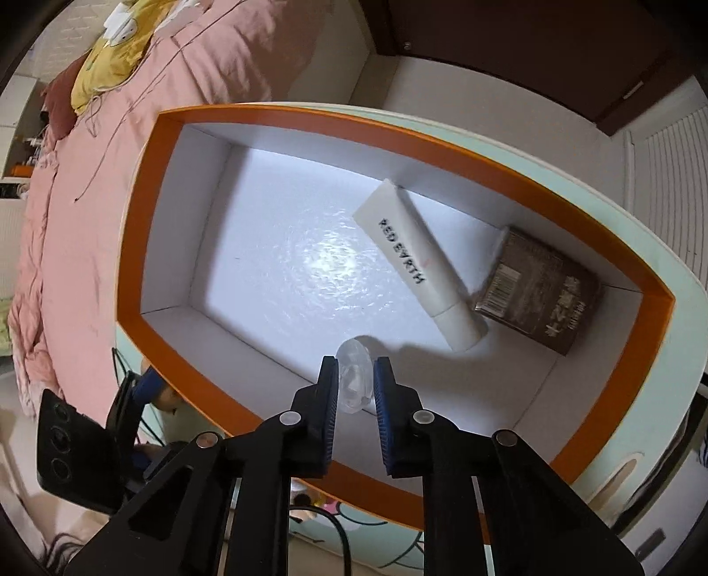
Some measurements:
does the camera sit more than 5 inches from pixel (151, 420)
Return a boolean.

true

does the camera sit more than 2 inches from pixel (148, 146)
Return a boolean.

true

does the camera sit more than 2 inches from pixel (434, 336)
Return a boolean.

true

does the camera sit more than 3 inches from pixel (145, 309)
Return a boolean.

true

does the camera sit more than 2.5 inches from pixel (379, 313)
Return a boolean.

true

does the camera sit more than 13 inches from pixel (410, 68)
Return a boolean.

true

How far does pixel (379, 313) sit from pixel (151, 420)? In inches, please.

about 12.3 inches

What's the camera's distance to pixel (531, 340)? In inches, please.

about 5.0 inches

